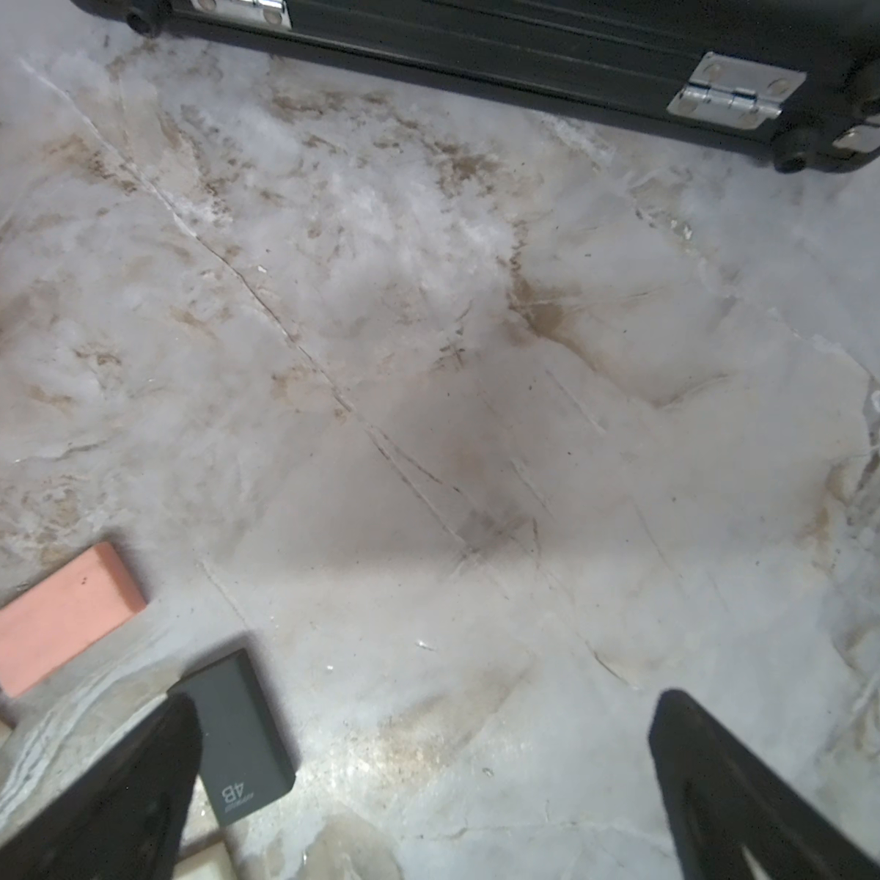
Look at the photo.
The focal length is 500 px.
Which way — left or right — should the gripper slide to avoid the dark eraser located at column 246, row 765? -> right
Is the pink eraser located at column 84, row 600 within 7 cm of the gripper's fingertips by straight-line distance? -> No
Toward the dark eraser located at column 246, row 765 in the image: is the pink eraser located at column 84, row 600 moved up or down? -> down
